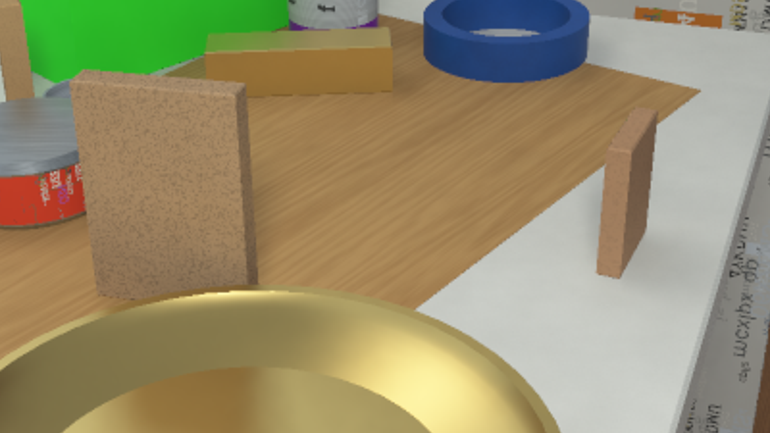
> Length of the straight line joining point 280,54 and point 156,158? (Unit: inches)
8.9
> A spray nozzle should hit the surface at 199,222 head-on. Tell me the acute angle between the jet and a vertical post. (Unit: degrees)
90
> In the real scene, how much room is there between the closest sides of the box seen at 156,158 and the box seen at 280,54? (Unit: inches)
7.8
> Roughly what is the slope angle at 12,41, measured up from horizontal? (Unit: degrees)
90
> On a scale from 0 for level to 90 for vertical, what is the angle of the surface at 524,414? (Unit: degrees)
36
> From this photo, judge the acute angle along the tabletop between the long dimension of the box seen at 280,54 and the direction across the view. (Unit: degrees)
3
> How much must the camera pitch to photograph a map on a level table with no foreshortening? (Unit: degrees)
61
